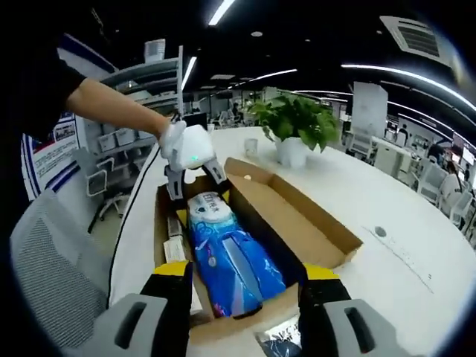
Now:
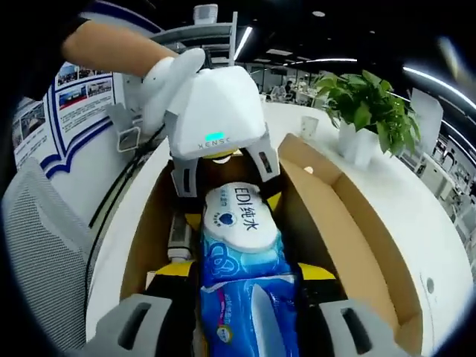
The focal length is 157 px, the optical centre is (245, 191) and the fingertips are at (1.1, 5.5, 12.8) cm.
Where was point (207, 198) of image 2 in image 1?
[188, 203]
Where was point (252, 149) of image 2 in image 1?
[208, 166]
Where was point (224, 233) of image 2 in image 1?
[202, 215]
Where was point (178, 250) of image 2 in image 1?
[176, 236]
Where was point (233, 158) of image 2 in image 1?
[198, 178]
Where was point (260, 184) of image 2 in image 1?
[217, 189]
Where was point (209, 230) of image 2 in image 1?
[193, 216]
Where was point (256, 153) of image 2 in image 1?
[211, 168]
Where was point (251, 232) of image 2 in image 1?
[216, 212]
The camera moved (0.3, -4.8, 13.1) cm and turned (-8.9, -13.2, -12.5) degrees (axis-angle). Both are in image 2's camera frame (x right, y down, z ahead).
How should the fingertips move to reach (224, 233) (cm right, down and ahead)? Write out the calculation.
Same point in image 1: (202, 215)
Lens distortion: small
With the camera's turn undone = (202, 215) rotated by (8.9, 13.2, 12.5) degrees = (238, 185)
Disparity in y = 185 - 233 = -48 px
Pixels from centre = 185 - 191 = -6 px
Depth = (focal length * move down - pixels from centre * move ahead) / disparity = (157 * (-4.8) - (-6) * 13.1) / (-48) = (-753.6 - (-78.6)) / (-48) = -675 / (-48) = 14.1 cm
Right of the camera: about -2.0 cm
Down from the camera: about 3.9 cm
Offset = (right, down, depth) - fingertips = (-2.0, 3.9, 14.1) - (1.1, 5.5, 12.8) = (-3.1, -1.6, 1.3) cm
Between the fingers? maybe
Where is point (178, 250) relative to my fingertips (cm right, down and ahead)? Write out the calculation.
Same point in image 1: (176, 236)
Lens distortion: significant, but it mostly cancels in the depth
With the camera's turn undone = (176, 236) rotated by (8.9, 13.2, 12.5) degrees = (212, 198)
Disparity in y = 198 - 250 = -52 px
Pixels from centre = 198 - 191 = 7 px
Depth = (focal length * move down - pixels from centre * move ahead) / disparity = (157 * (-4.8) - 7 * 13.1) / (-52) = (-753.6 - 91.7) / (-52) = -845.3 / (-52) = 16.3 cm
Right of the camera: about -7.8 cm
Down from the camera: about 6.9 cm
Offset = (right, down, depth) - fingertips = (-7.8, 6.9, 16.3) - (1.1, 5.5, 12.8) = (-8.9, 1.4, 3.5) cm
Between the fingers? no
